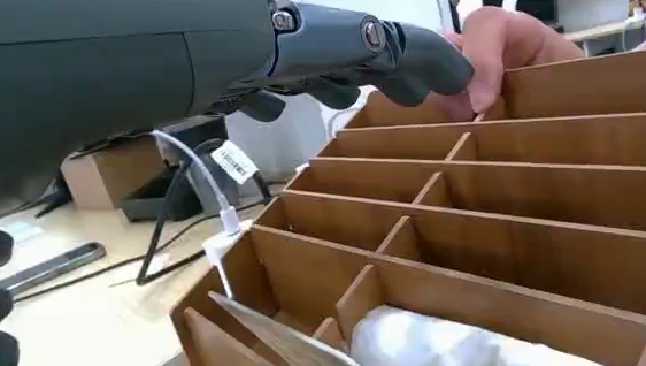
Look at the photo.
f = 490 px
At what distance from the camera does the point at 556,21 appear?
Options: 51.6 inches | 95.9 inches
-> 95.9 inches
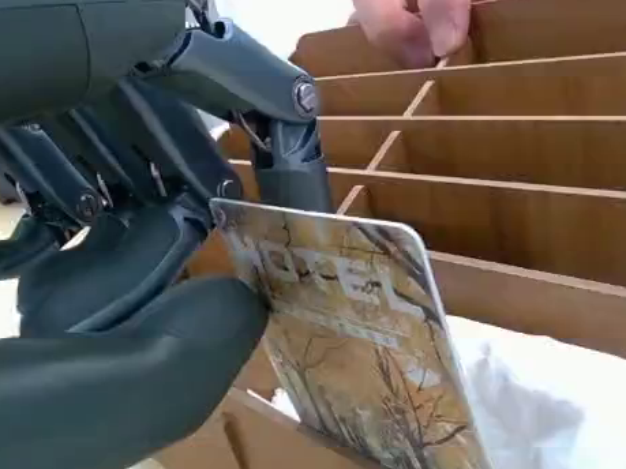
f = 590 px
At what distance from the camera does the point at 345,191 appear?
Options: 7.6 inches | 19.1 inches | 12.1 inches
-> 7.6 inches
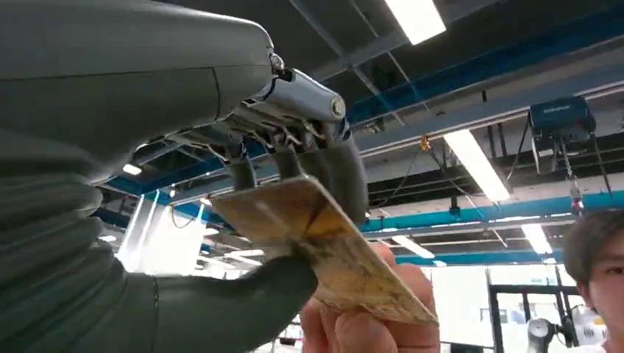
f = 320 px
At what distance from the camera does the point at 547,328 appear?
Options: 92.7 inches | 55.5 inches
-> 55.5 inches
